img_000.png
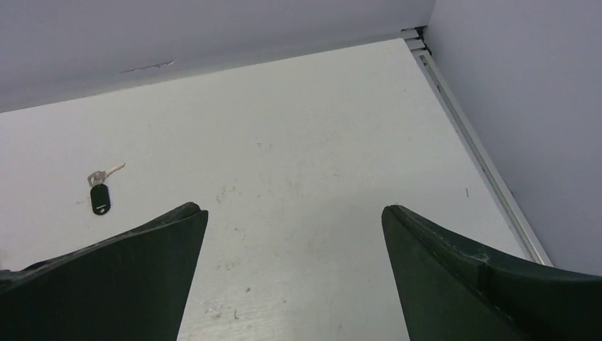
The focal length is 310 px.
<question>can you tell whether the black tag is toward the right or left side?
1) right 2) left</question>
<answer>2) left</answer>
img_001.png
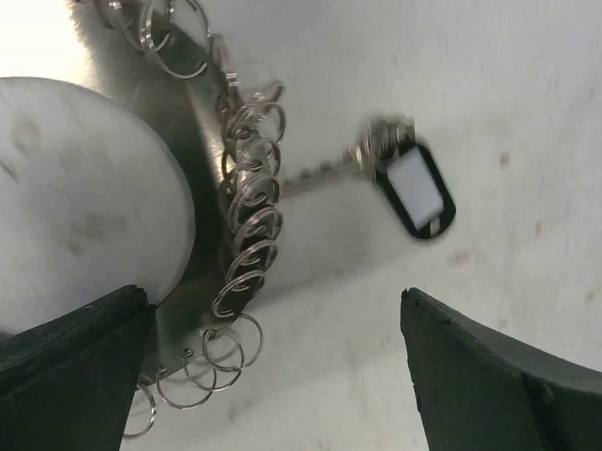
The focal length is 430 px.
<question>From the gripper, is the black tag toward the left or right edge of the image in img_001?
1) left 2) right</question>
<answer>2) right</answer>
